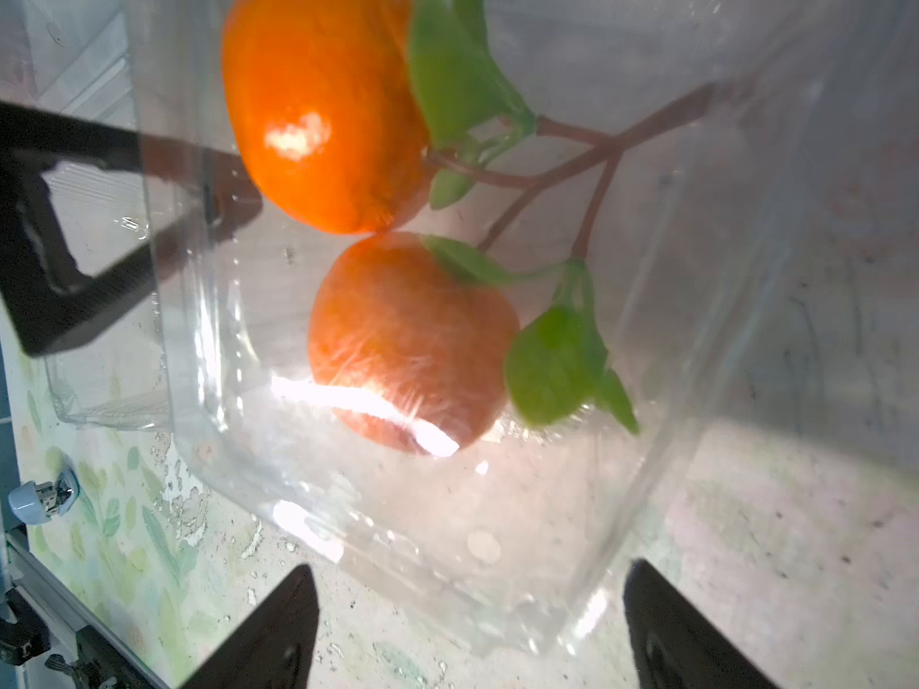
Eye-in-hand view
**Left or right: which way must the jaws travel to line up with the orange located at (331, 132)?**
Hmm, left.

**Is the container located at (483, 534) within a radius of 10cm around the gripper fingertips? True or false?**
true

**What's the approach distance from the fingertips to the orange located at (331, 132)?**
Still 4.1cm.

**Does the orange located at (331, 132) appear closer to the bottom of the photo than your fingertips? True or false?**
False.

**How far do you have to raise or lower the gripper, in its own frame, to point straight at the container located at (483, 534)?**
It's 5.8cm down.

